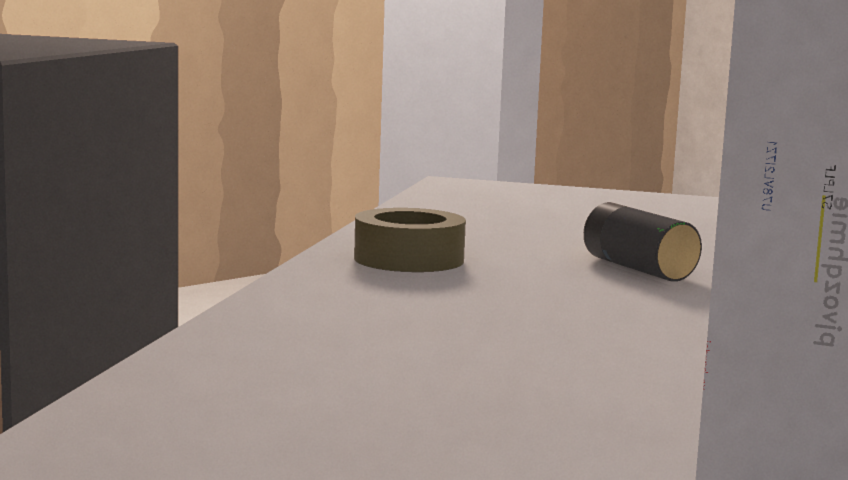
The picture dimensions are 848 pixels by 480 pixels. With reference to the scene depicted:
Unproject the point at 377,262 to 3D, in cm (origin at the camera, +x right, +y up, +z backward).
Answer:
(-2.0, -1.0, -56.2)

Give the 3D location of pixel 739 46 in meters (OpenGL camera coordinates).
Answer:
(0.069, 0.042, -0.288)

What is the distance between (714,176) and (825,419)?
179.01 inches

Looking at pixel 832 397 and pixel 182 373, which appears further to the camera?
pixel 182 373

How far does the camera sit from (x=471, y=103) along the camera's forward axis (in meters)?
2.30

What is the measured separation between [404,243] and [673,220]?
4.50 inches

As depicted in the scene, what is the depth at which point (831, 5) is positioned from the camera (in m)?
0.28

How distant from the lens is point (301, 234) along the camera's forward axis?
3699mm

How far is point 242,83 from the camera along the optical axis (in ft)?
11.39

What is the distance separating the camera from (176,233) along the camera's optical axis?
178.8 centimetres

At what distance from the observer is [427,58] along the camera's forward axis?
2.30m

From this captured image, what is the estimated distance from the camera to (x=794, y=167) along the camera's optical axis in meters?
0.29

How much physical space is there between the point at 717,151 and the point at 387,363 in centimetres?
442.8

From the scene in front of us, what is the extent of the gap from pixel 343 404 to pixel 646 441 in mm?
88

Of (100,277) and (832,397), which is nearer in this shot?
(832,397)

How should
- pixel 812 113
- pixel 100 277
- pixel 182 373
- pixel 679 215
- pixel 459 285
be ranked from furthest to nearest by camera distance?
pixel 100 277 > pixel 679 215 > pixel 459 285 > pixel 182 373 > pixel 812 113

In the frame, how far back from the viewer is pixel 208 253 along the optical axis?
11.457 ft
